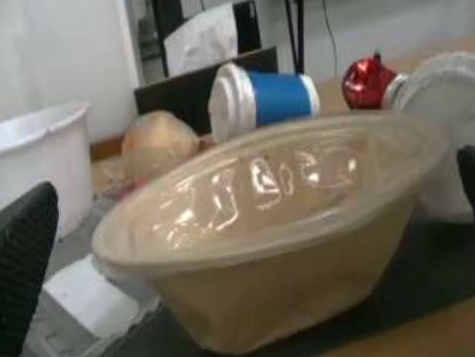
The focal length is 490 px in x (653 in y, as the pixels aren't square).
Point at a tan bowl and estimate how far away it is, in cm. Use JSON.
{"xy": [265, 236], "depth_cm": 21.5}
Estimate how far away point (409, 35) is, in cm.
316.3
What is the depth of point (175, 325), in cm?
30.6
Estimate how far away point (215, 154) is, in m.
0.336
